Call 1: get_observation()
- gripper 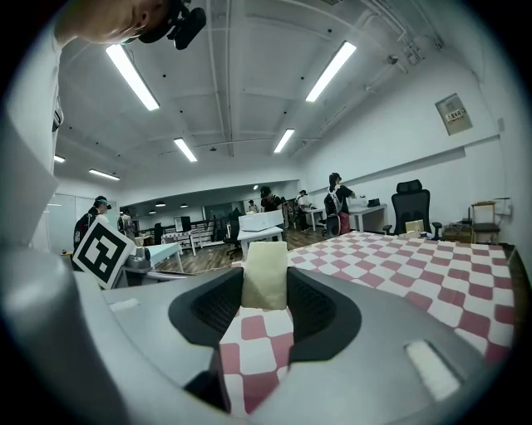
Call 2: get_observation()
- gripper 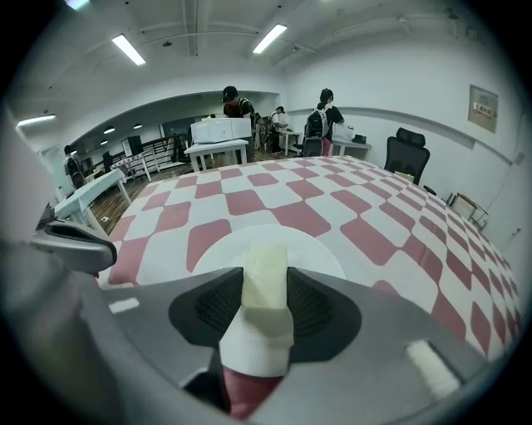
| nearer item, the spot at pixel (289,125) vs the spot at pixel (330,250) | spot at pixel (330,250) |
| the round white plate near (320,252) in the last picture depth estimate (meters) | 0.13 |
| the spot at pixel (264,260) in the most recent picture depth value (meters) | 0.10 |
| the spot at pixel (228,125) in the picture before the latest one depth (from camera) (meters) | 2.91 |
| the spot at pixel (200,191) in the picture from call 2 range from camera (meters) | 0.28 |
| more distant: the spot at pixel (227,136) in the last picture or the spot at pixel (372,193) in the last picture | spot at pixel (227,136) in the last picture |
